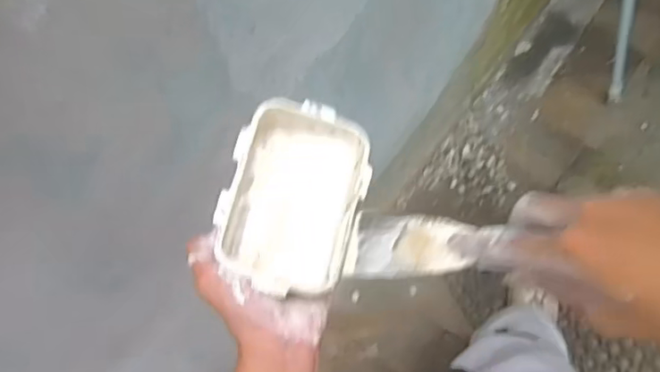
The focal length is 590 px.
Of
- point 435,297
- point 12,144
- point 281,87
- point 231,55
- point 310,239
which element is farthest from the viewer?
point 435,297

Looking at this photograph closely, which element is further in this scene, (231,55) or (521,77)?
(521,77)

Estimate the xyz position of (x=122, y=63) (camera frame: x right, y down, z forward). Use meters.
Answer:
(-0.147, -0.087, 0.417)

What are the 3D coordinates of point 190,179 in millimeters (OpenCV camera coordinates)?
(-138, -7, 579)

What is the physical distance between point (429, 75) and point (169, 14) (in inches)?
29.95

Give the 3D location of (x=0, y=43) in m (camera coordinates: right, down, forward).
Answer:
(-0.183, -0.079, 0.327)

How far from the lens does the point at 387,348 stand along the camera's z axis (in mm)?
1455

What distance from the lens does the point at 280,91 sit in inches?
25.59

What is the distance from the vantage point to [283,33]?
58.3 cm

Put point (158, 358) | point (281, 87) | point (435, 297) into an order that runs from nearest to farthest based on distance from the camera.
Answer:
1. point (281, 87)
2. point (158, 358)
3. point (435, 297)

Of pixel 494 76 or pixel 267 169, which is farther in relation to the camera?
pixel 494 76

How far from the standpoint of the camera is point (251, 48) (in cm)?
55.2

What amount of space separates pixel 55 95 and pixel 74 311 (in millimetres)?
251

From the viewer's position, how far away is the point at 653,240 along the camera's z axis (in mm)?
299

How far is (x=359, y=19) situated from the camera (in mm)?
715

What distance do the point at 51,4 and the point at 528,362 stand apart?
618 mm

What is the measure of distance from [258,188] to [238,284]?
9.4 centimetres

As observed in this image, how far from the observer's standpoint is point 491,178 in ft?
5.059

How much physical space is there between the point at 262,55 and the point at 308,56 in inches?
3.93

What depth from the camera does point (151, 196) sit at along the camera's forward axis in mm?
543

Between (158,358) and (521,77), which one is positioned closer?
(158,358)

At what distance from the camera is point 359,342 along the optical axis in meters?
1.464

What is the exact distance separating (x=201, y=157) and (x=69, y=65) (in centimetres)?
21.4
